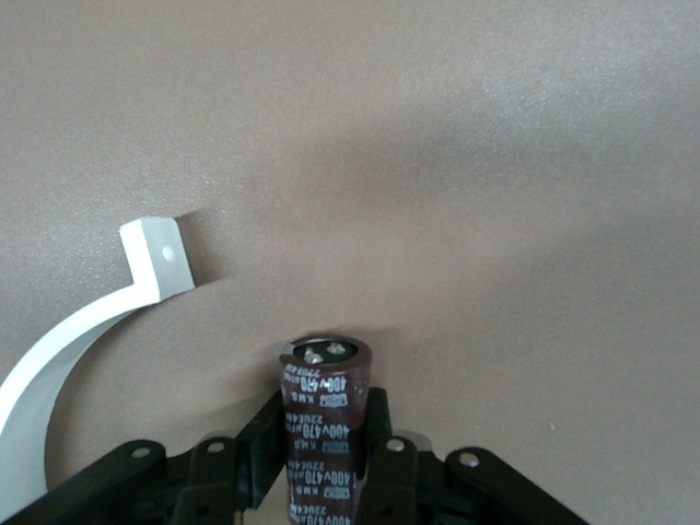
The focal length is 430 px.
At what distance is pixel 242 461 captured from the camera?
11.2cm

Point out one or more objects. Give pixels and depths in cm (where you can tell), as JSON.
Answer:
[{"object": "white ring", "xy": [66, 350]}, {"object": "brown capacitor", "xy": [325, 420], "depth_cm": 12.6}, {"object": "table", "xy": [459, 164], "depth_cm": 14.5}]

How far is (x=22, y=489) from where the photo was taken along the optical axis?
0.480 feet

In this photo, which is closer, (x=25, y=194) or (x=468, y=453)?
(x=468, y=453)

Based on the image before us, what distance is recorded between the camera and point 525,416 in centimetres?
16.1

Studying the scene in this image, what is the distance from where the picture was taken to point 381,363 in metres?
0.16

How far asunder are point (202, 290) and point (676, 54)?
0.18 meters

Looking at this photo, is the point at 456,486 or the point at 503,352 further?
the point at 503,352

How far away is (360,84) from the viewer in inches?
5.51

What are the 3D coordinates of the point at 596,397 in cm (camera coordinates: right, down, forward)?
(9.3, 5.0, 16.0)

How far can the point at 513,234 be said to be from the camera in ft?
0.49

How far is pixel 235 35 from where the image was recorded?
0.448 feet

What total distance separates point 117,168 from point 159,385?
0.08 meters

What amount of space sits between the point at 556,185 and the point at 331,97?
8.3cm

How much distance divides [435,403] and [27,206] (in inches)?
6.29

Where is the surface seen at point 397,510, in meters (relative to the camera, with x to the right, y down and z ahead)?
(0.009, 0.049, 0.085)

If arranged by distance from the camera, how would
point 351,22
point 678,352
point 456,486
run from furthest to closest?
1. point 678,352
2. point 351,22
3. point 456,486

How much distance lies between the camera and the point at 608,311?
15.5 centimetres
